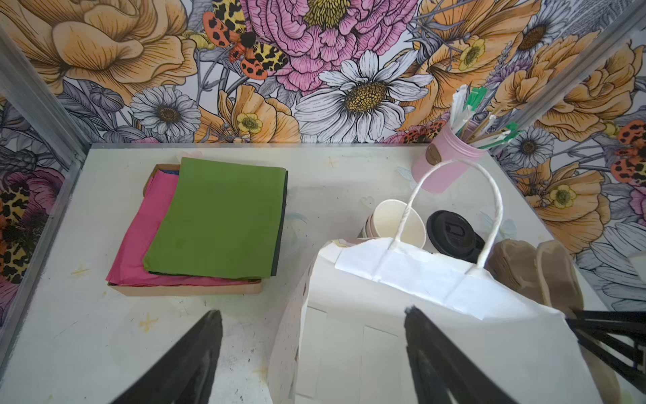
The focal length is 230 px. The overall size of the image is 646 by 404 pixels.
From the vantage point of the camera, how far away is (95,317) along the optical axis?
0.330 meters

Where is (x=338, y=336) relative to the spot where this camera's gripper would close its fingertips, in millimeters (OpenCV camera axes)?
(40, 173, 288)

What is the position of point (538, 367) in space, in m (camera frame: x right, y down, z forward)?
(0.202, 0.147, 0.205)

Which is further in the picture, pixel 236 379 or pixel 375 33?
pixel 375 33

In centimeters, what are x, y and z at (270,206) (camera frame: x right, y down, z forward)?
(-8.2, 2.1, 41.3)

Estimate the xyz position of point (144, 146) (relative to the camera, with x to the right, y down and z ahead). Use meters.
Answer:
(-0.393, -0.103, 0.522)

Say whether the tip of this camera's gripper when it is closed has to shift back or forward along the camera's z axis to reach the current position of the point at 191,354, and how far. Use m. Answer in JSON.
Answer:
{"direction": "back", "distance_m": 0.023}

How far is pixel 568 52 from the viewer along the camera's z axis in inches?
22.81

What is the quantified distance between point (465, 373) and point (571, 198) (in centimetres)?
89.7

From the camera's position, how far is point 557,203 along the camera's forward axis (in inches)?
26.45

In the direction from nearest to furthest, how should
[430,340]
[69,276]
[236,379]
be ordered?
[430,340] → [236,379] → [69,276]

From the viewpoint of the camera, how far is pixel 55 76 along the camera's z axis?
392mm

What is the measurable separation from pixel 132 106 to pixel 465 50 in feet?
2.399

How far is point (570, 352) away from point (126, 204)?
2.064ft

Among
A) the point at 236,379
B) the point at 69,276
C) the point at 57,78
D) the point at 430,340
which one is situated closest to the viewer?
the point at 430,340

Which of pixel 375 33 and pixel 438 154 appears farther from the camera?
pixel 438 154

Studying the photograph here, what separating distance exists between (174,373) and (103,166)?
560 mm

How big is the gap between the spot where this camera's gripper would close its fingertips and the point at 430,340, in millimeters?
44

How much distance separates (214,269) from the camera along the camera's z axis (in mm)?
354

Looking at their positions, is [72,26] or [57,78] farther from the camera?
[57,78]

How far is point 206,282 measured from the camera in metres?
0.343

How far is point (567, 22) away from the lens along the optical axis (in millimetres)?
513

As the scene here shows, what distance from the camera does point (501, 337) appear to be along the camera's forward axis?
0.226m

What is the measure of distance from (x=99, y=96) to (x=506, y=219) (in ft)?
3.228

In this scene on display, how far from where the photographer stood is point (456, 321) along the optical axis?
0.781ft

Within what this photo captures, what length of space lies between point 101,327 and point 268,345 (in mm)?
240

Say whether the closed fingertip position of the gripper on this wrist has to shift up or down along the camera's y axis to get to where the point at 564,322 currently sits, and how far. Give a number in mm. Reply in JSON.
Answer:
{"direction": "down", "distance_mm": 56}
